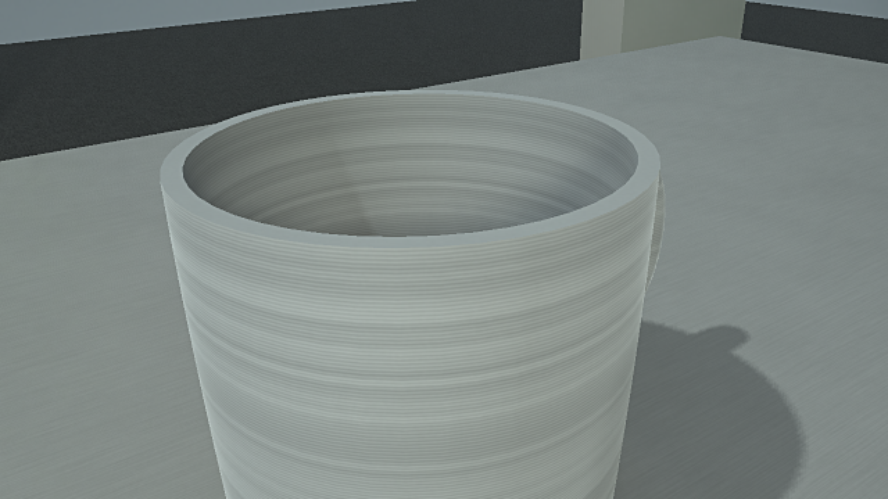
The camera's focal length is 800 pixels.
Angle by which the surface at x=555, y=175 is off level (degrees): 89
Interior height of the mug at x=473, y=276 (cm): 7.1
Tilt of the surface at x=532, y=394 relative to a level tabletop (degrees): 88
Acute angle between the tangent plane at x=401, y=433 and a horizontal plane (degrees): 88
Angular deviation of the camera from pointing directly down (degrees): 65
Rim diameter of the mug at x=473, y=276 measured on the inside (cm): 7.8
